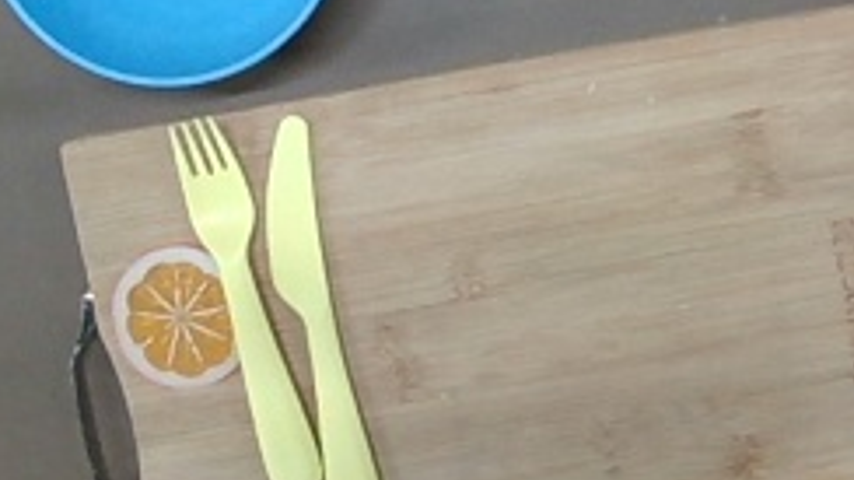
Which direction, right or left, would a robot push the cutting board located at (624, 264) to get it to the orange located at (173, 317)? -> left
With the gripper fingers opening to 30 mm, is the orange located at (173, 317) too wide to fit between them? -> yes
